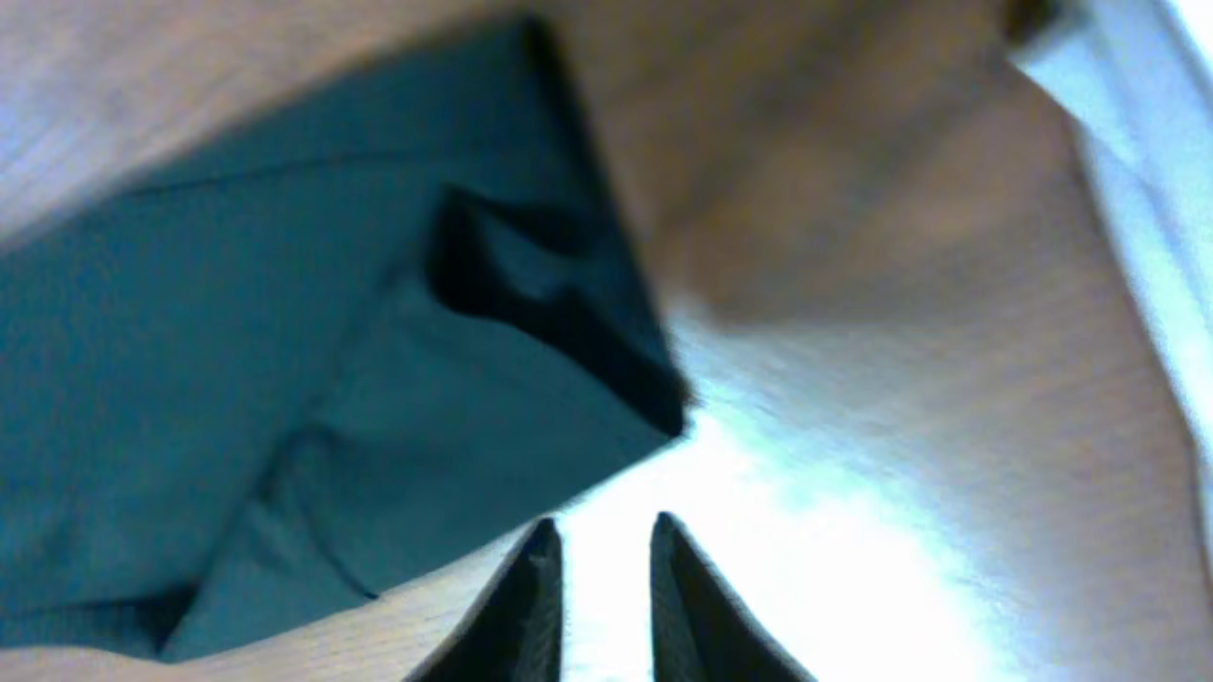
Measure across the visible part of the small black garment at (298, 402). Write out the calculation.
Actual size: about 12.2 cm
Opposite edges: (200, 150), (374, 597)
Apparent size = sqrt((374 - 200)^2 + (597 - 150)^2) = 480 px
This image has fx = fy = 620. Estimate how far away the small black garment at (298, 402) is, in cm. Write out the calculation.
Depth = focal length * actual size / apparent size = 620 * 12.2 / 480 = 15.8 cm
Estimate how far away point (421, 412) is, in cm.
14.7
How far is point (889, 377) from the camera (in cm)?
12.1
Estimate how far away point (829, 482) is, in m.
0.130
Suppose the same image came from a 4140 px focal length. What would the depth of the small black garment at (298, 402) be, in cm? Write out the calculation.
Depth = focal length * actual size / apparent size = 4140 * 12.2 / 480 = 105.2 cm
